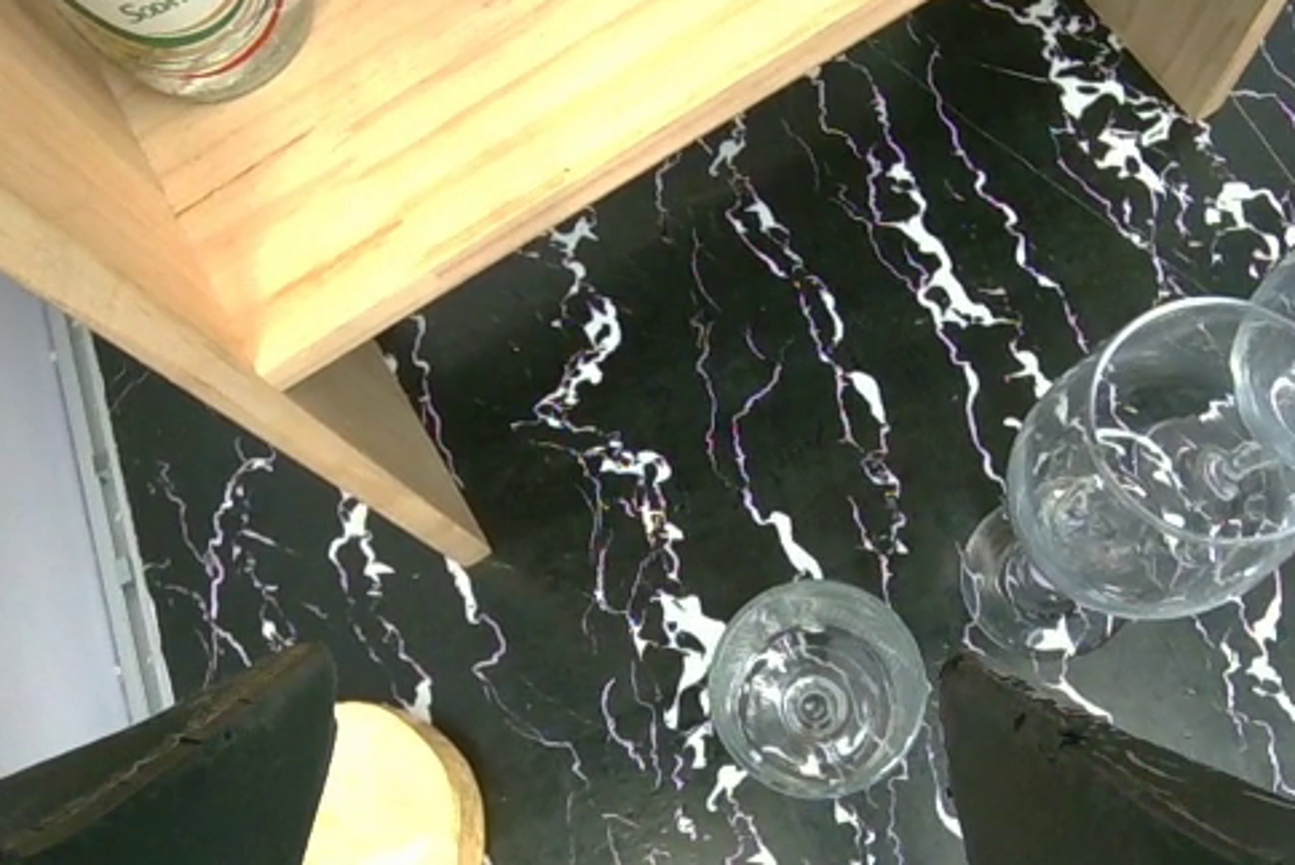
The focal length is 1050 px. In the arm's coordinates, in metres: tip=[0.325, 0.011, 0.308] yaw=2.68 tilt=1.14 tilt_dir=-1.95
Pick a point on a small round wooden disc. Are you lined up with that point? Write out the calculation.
Small round wooden disc: pixel (391, 860)
Where the gripper would land if lowered straight down: (748, 778)
Gap right in the image ≈ -0.136 m
Gap up in the image ≈ -0.035 m
Image right, in the arm's axes = (cos(yaw), sin(yaw)) = (cos(2.68), sin(2.68)) = (-0.895, 0.445)
Image up, in the arm's axes = (-sin(yaw), cos(yaw)) = (-0.445, -0.895)
Move = gap right × image right + gap up × image up = -0.136 × (-0.895, 0.445) + (-0.035) × (-0.445, -0.895) = (0.137, -0.029) m
Goal = tip + move = (0.325, 0.011) + (0.137, -0.029) = (0.462, -0.018) m
Length of the move = √(0.137² + (-0.029)²) = 0.140 m
Lined up (within 0.02 m)? 0.140 ≥ 0.02, so no
